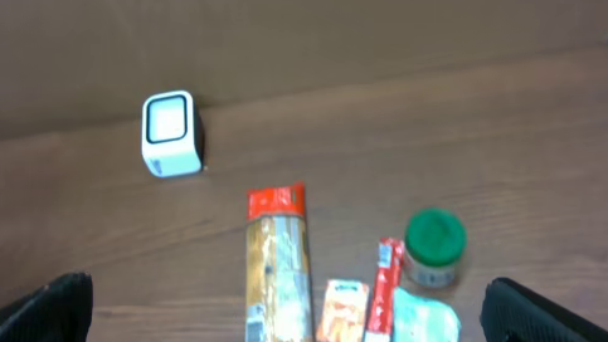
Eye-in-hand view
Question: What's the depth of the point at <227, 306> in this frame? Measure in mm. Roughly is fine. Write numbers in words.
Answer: Five hundred forty-six millimetres

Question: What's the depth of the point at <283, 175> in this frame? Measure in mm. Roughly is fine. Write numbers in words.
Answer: Six hundred fifty-nine millimetres

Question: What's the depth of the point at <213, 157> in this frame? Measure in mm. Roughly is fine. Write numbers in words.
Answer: Seven hundred six millimetres

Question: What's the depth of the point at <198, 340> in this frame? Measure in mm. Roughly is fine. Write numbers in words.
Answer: Five hundred twenty-five millimetres

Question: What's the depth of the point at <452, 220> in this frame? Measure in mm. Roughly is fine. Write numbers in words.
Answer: Four hundred seventy-nine millimetres

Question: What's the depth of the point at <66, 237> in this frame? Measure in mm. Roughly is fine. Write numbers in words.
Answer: Six hundred fifty-four millimetres

